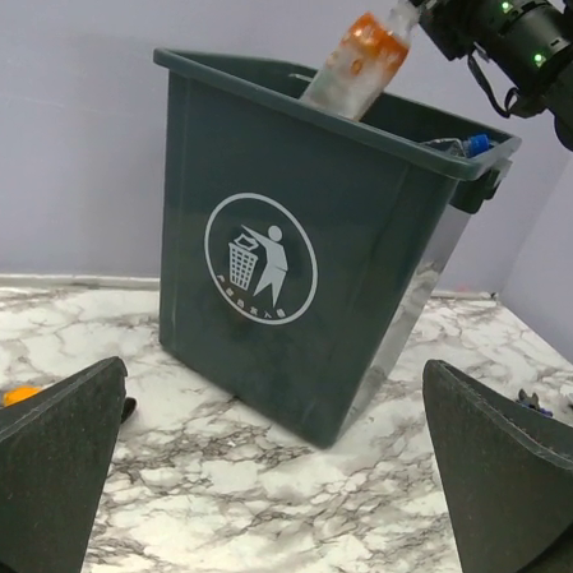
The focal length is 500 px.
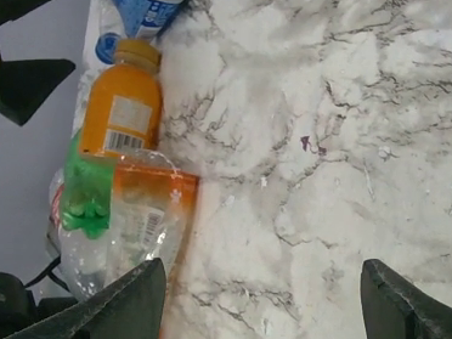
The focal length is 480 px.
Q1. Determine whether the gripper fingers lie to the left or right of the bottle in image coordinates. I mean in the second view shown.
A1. Right

